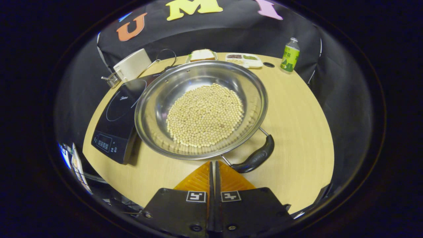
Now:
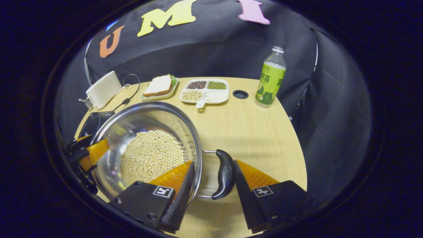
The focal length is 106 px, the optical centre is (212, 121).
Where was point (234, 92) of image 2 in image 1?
[264, 63]
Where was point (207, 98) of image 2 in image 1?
[247, 64]
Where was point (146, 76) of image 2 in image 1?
[180, 52]
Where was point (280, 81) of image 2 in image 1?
[297, 58]
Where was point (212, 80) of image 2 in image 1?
[245, 54]
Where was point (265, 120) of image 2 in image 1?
[290, 81]
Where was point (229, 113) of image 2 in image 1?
[266, 75]
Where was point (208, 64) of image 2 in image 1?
[236, 44]
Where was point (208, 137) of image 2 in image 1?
hidden
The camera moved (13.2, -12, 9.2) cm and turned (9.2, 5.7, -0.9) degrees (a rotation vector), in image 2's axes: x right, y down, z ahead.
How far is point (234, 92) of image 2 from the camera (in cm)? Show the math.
In image 1: (264, 63)
Lens distortion: too large to triangulate
Depth by eye ≈ 37.0 cm
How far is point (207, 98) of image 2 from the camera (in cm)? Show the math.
In image 1: (247, 64)
Lens distortion: too large to triangulate
Depth by eye ≈ 33.4 cm
